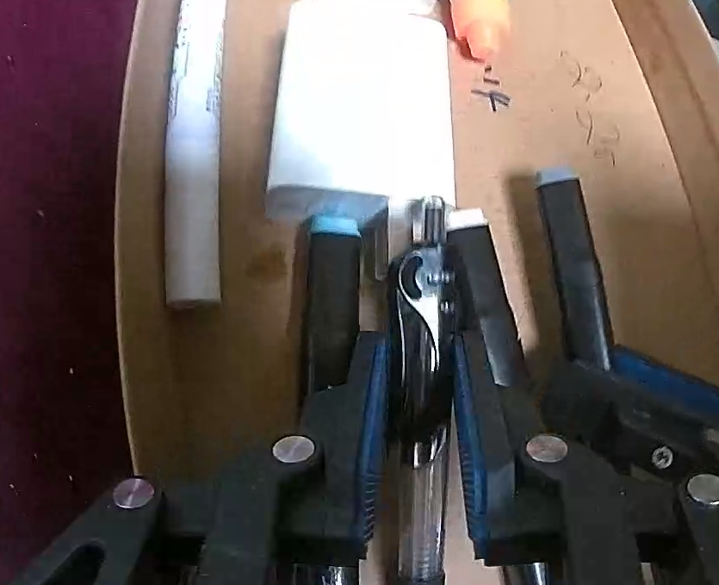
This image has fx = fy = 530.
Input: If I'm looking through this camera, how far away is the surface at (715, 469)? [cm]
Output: 8.9
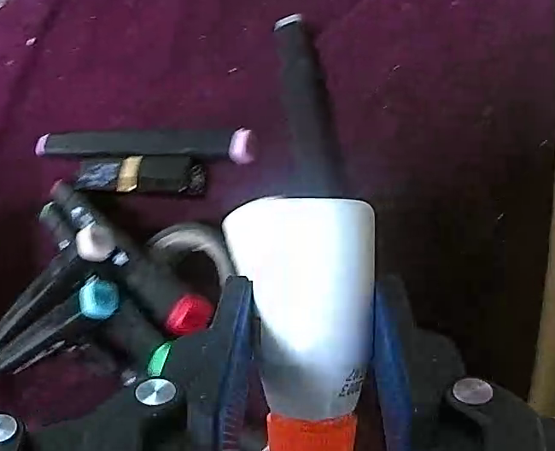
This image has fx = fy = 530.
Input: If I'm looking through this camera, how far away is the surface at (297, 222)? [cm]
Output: 11.0
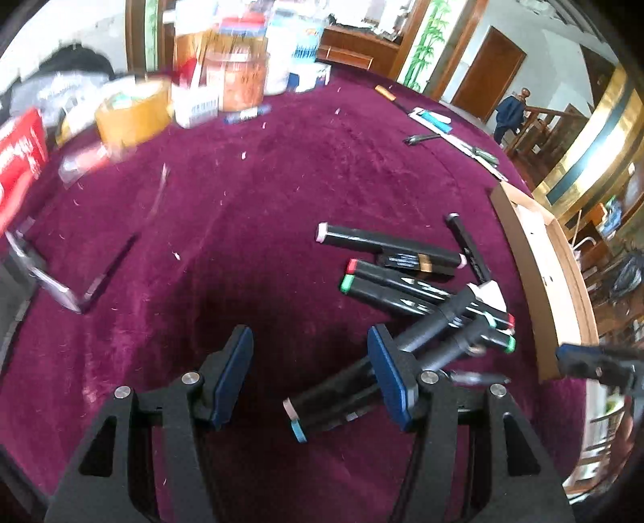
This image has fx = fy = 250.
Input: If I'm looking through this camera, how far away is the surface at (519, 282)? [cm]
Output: 23.6
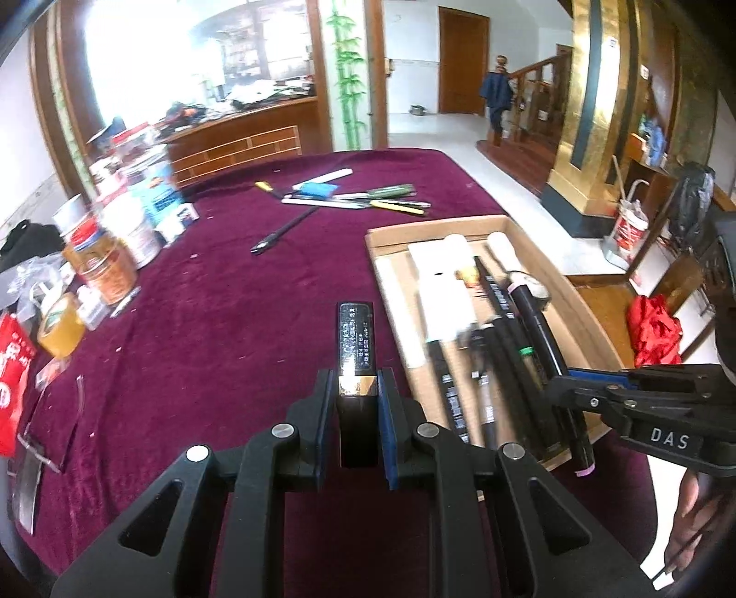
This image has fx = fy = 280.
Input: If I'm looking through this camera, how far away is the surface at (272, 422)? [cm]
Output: 23.0
